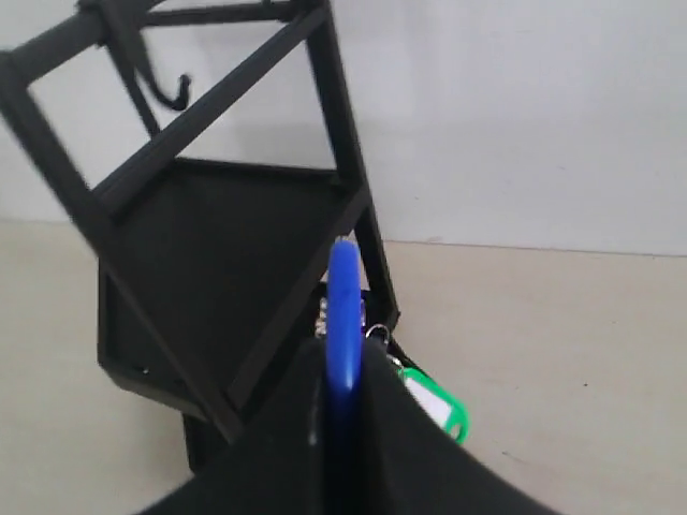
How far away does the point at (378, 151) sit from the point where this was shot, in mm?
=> The depth of the point at (378, 151) is 565 mm.
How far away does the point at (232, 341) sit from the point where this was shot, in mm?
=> The depth of the point at (232, 341) is 350 mm.
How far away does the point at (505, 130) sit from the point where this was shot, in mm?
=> The depth of the point at (505, 130) is 497 mm.
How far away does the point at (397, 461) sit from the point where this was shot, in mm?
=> The depth of the point at (397, 461) is 71 mm.
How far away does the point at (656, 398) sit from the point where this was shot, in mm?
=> The depth of the point at (656, 398) is 439 mm.
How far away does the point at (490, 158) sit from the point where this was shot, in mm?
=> The depth of the point at (490, 158) is 524 mm.
